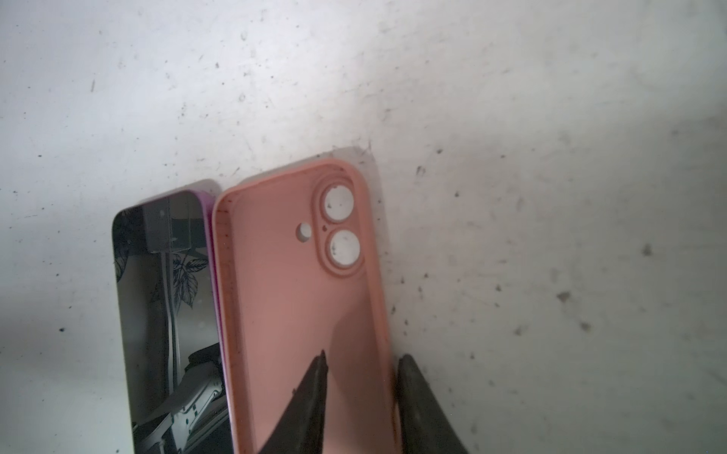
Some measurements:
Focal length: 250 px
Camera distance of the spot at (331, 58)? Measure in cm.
Looks like 11.0 centimeters.
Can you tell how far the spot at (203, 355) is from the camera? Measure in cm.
The spot at (203, 355) sits about 12.5 centimeters away.
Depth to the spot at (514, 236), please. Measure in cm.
8.7 centimeters.
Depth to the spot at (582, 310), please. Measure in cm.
8.0 centimeters.
